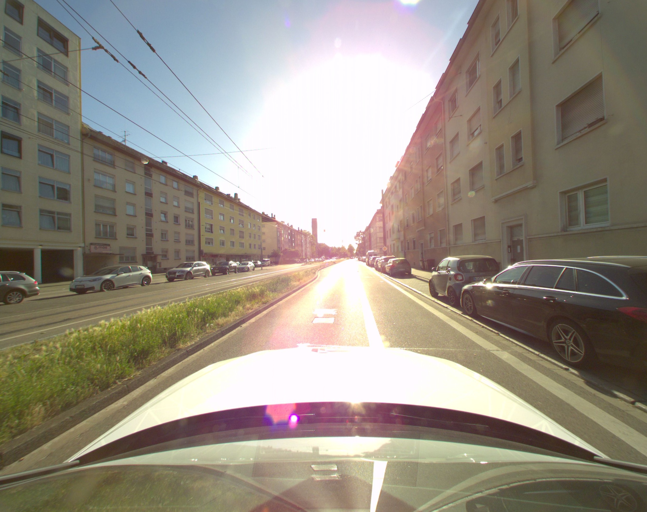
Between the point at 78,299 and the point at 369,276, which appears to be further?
the point at 369,276

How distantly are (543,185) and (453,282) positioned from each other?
602 centimetres

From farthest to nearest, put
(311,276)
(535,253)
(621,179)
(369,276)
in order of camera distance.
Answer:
(369,276) → (311,276) → (535,253) → (621,179)

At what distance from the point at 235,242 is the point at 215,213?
32.2 feet

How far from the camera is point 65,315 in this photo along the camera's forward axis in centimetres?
761

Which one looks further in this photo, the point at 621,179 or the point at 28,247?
the point at 28,247

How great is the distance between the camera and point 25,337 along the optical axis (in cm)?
534

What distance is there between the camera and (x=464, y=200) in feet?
52.7

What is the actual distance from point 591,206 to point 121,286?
75.1 ft

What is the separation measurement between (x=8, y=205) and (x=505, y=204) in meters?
34.8

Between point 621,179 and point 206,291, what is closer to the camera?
point 621,179

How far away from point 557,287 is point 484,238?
12059 mm

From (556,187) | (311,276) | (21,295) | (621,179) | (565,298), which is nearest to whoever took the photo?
(565,298)

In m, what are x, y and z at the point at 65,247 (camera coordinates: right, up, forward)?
(-25.30, 0.63, 23.33)

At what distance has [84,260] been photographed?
979 inches

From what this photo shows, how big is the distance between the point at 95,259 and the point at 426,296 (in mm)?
36053

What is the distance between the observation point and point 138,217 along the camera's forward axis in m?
31.5

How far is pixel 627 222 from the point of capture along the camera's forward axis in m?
6.62

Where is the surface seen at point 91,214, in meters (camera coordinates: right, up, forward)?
(-25.16, 4.21, 25.76)

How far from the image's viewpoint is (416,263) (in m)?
28.6

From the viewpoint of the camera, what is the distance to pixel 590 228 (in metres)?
7.59

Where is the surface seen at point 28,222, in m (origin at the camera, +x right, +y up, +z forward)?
(-25.17, 2.62, 20.34)

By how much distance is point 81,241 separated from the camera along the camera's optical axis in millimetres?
24271
